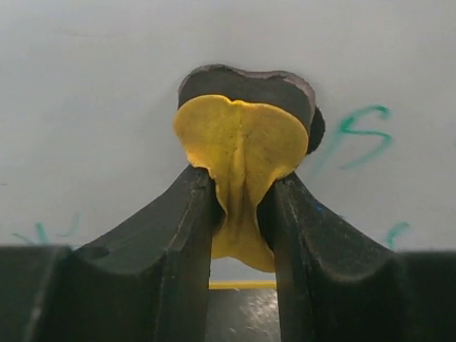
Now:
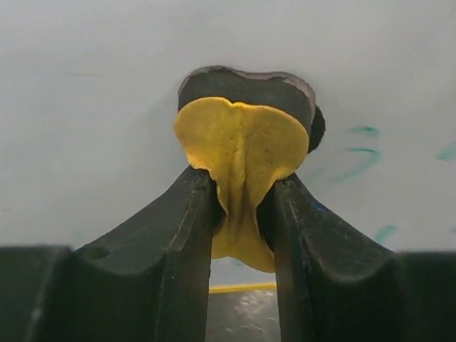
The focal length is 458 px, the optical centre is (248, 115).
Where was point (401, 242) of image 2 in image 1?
[413, 242]
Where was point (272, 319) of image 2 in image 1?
[276, 320]
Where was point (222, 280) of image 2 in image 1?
[221, 271]
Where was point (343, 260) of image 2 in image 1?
on the gripper
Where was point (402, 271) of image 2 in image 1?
on the gripper
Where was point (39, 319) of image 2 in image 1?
on the gripper
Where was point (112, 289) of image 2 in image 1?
on the gripper
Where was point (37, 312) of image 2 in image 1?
on the gripper
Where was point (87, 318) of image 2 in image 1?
on the gripper
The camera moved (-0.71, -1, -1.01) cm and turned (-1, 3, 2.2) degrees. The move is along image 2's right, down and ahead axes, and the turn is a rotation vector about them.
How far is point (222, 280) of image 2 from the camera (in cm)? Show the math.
Same point in image 1: (221, 271)
Lens distortion: small
With the camera's turn undone = (221, 271) rotated by (1, -3, -2.2) degrees = (203, 264)
Disparity in x = 203 - 222 = -19 px
Pixels from centre = 203 - 248 = -45 px
Depth = (focal length * move right - pixels from centre * move ahead) / disparity = (458 * (-0.71) - (-45) * (-1.01)) / (-19) = (-325.18 - 45.45) / (-19) = -370.63 / (-19) = 19.5 cm
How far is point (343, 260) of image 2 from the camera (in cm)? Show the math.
Same point in image 1: it moves with the camera, so can't triangulate
Depth ≈ 7.2 cm
